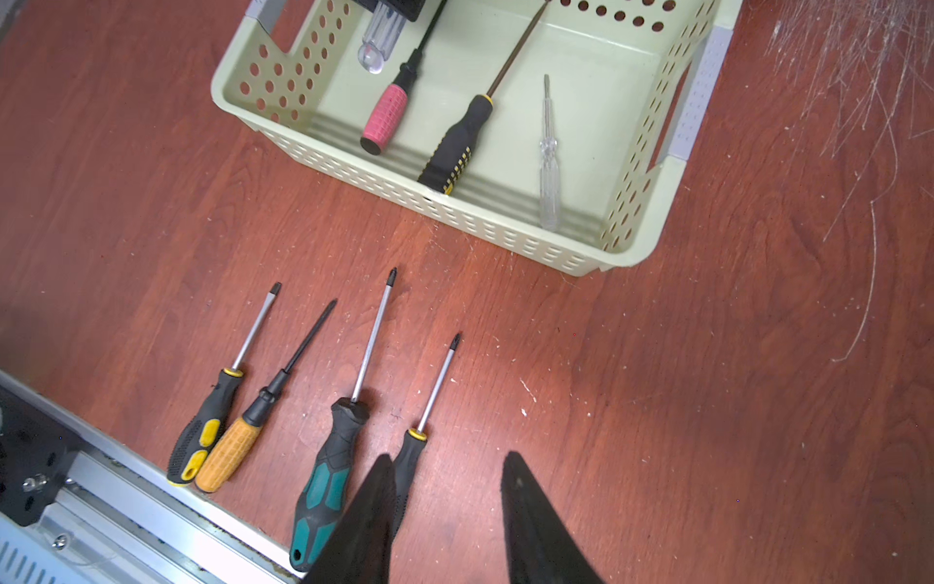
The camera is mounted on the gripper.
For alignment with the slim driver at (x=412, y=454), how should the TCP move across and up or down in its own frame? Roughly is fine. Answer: Left: 3 centimetres, then down: 12 centimetres.
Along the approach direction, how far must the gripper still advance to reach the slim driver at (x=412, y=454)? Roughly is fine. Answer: 10 centimetres.
